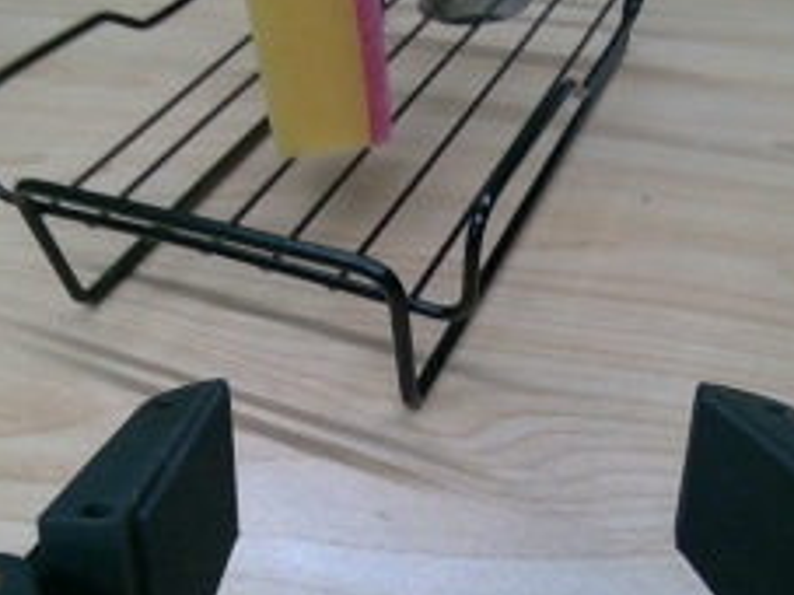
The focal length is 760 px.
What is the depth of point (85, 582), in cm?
6.8
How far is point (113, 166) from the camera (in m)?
0.27
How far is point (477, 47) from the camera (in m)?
0.30
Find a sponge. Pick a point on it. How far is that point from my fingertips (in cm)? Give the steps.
Where the fingertips would meet: at (457, 453), depth ≈ 11.2 cm
Sponge: at (313, 26), depth ≈ 17.3 cm
Ahead = object depth - fingertip depth = 17.3 - 11.2 = 6.1 cm
Right of the fingertips ≈ -2.8 cm
Down from the fingertips ≈ -9.4 cm
Distance = √(ahead² + right² + down²) = √(6.1² + (-2.8)² + (-9.4)²) = 11.6 cm
